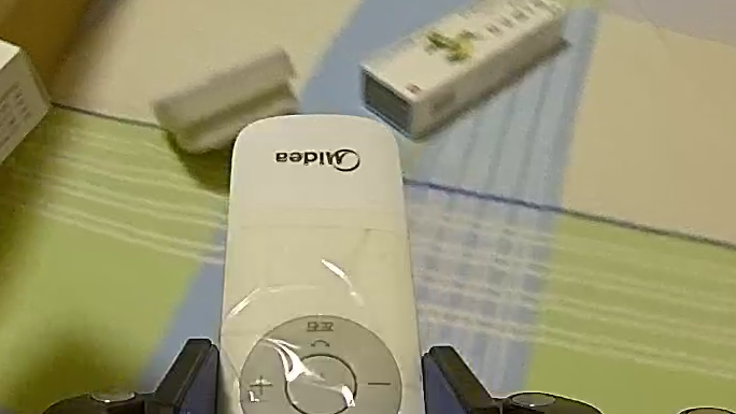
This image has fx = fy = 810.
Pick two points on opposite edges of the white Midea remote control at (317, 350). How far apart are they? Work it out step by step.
True size: about 3.5 cm
Endpoints: (221, 350), (419, 350)
Size in the image = 419 - 221 = 198 px
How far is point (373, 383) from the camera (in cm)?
13.6
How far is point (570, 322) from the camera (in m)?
0.323
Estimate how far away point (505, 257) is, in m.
0.349
